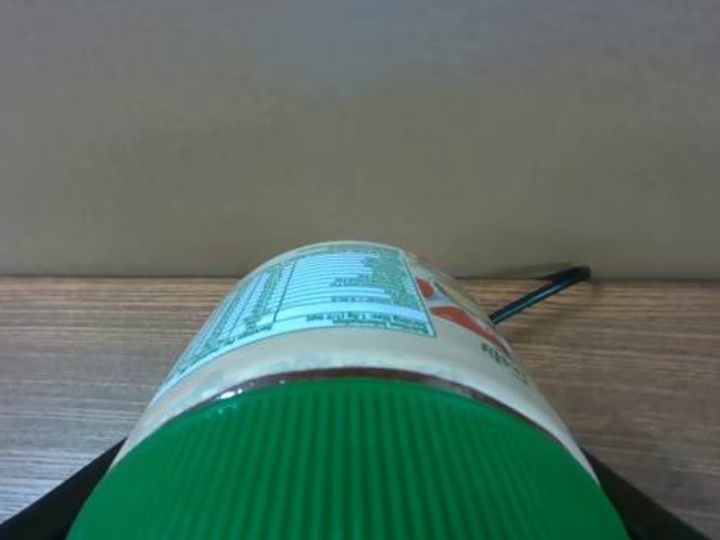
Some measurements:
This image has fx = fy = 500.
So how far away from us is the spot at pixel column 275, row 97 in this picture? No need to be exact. Around 18cm.
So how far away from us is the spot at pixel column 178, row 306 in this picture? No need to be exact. Around 27cm.
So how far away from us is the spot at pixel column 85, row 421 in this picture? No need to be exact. Around 24cm.
